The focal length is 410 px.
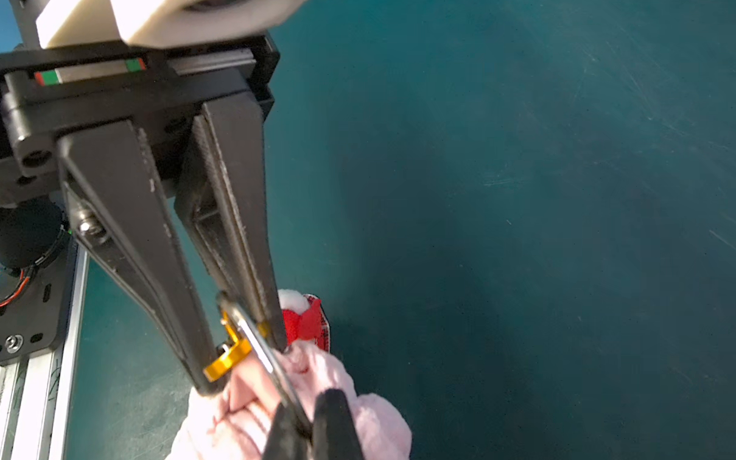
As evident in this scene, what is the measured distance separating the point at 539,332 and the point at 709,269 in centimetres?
11.0

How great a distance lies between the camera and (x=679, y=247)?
30.9 cm

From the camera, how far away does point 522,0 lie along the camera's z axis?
17.64 inches

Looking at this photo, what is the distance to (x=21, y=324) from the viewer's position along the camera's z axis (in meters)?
0.29

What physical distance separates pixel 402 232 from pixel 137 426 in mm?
230

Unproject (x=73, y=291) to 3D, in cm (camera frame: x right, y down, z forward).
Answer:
(-25.5, 5.1, 31.7)

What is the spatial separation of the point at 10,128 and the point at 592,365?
12.04 inches

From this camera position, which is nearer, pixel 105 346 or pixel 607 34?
pixel 105 346

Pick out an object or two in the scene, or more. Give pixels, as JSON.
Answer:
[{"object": "gold carabiner", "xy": [226, 361]}]

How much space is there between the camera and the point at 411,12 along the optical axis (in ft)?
1.49

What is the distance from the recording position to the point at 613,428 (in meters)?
0.26

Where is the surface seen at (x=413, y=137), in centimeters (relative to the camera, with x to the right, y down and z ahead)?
(3.6, -7.7, 37.0)

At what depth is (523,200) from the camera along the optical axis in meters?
0.33

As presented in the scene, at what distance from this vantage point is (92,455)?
26.0cm

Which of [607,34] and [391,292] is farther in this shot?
[607,34]

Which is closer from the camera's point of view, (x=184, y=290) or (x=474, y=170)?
(x=184, y=290)

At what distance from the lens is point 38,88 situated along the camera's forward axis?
0.310ft

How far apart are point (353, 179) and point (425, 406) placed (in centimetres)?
16.9
